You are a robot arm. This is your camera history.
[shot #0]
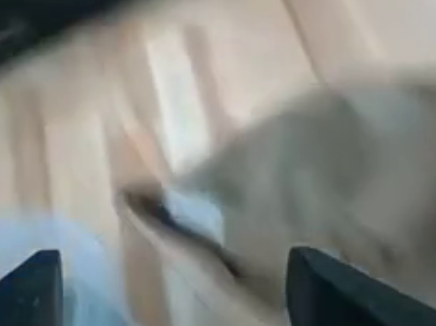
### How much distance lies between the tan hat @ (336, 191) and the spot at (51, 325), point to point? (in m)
0.230 metres

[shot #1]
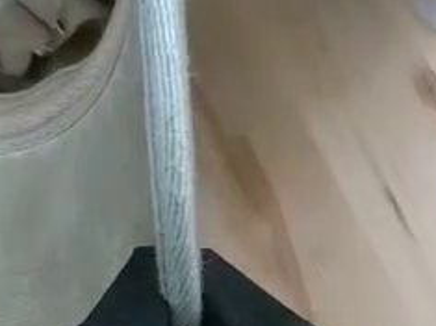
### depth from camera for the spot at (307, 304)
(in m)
0.214 metres

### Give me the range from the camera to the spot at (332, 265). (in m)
0.214 metres

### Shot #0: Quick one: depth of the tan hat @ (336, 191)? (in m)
0.302 metres

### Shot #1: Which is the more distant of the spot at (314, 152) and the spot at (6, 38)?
the spot at (314, 152)

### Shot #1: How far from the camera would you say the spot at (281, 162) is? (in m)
0.227 metres

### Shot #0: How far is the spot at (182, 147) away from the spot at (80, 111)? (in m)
0.094 metres

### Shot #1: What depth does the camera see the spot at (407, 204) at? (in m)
0.211 metres

